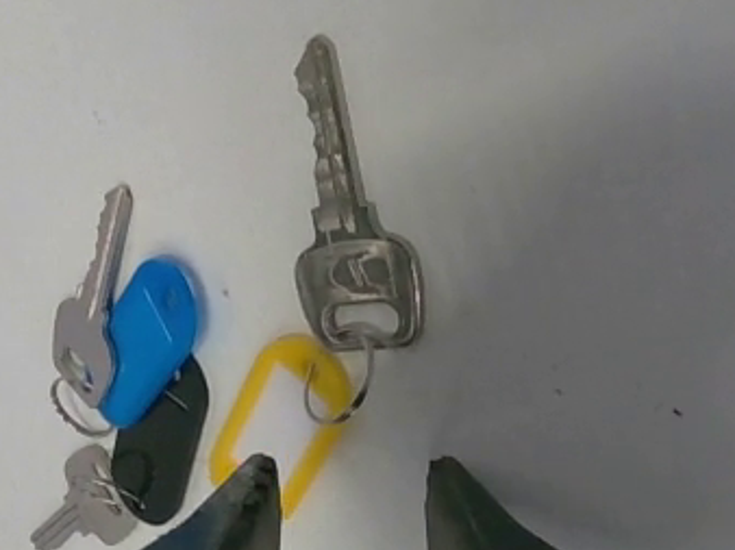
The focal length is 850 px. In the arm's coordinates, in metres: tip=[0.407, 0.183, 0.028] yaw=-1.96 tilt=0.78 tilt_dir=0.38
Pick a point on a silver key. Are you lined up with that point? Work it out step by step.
Silver key: pixel (85, 359)
Going straight down, the gripper lands at: (385, 457)
Gap right in the image ≈ -0.080 m
Gap up in the image ≈ 0.004 m
Image right, in the arm's axes = (cos(yaw), sin(yaw)) = (cos(-1.96), sin(-1.96)) = (-0.379, -0.925)
Image up, in the arm's axes = (-sin(yaw), cos(yaw)) = (0.925, -0.379)
Move = gap right × image right + gap up × image up = -0.080 × (-0.379, -0.925) + 0.004 × (0.925, -0.379) = (0.034, 0.072) m
Target = tip + move = (0.407, 0.183) + (0.034, 0.072) = (0.441, 0.255) m
Distance to move = √(0.034² + 0.072²) = 0.080 m
Lined up (within 0.02 m)? 0.080 ≥ 0.02, so no
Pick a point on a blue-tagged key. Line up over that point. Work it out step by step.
Blue-tagged key: pixel (153, 322)
Going straight down, the gripper lands at: (385, 457)
Gap right in the image ≈ -0.055 m
Gap up in the image ≈ 0.018 m
Image right, in the arm's axes = (cos(yaw), sin(yaw)) = (cos(-1.96), sin(-1.96)) = (-0.379, -0.925)
Image up, in the arm's axes = (-sin(yaw), cos(yaw)) = (0.925, -0.379)
Move = gap right × image right + gap up × image up = -0.055 × (-0.379, -0.925) + 0.018 × (0.925, -0.379) = (0.037, 0.044) m
Target = tip + move = (0.407, 0.183) + (0.037, 0.044) = (0.444, 0.227) m
Distance to move = √(0.037² + 0.044²) = 0.057 m
Lined up before moving (within 0.02 m)? 0.057 ≥ 0.02, so no
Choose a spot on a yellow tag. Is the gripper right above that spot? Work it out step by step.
Yellow tag: pixel (299, 355)
Going straight down, the gripper lands at: (385, 457)
Gap right in the image ≈ -0.019 m
Gap up in the image ≈ 0.016 m
Image right, in the arm's axes = (cos(yaw), sin(yaw)) = (cos(-1.96), sin(-1.96)) = (-0.379, -0.925)
Image up, in the arm's axes = (-sin(yaw), cos(yaw)) = (0.925, -0.379)
Move = gap right × image right + gap up × image up = -0.019 × (-0.379, -0.925) + 0.016 × (0.925, -0.379) = (0.022, 0.012) m
Target = tip + move = (0.407, 0.183) + (0.022, 0.012) = (0.429, 0.195) m
Distance to move = √(0.022² + 0.012²) = 0.025 m
Lined up (within 0.02 m)? 0.025 ≥ 0.02, so no
